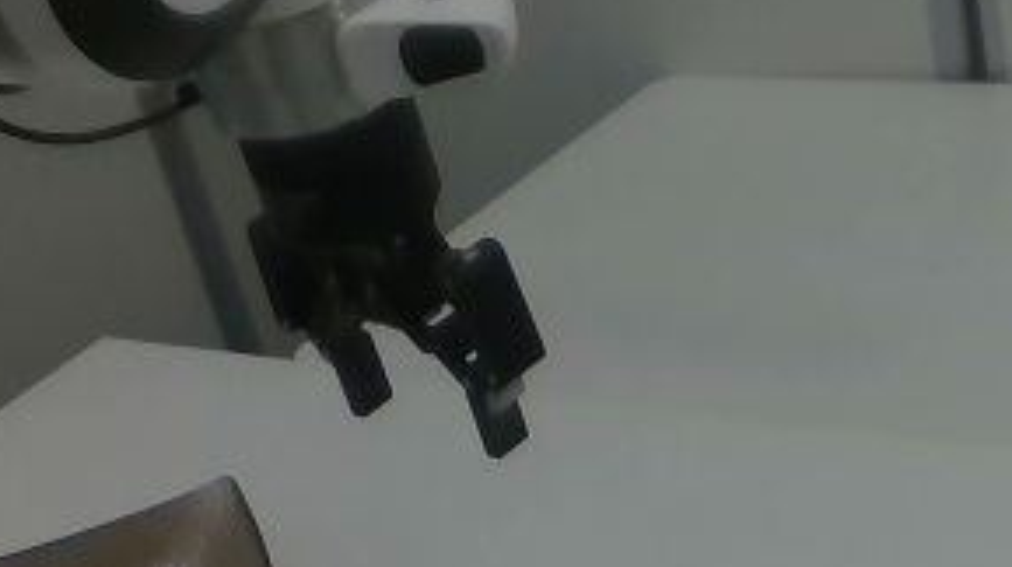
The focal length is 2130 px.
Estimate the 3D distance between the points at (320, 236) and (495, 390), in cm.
10.0
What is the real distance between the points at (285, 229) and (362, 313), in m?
0.065
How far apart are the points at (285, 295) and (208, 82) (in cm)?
14.5
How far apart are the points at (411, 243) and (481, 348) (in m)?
0.053
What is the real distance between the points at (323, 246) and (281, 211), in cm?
2.2
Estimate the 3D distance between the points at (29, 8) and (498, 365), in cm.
24.6
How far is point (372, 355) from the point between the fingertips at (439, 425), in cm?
5.0
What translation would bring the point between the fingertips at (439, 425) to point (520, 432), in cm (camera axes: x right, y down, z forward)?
4.2, 0.5, -3.9
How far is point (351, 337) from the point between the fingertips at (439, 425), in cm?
5.8
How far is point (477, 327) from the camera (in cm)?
88.9
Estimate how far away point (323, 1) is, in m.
0.825
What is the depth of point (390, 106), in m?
0.882
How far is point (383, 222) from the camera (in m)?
0.882
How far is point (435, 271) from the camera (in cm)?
89.8
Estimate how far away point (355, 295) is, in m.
0.936
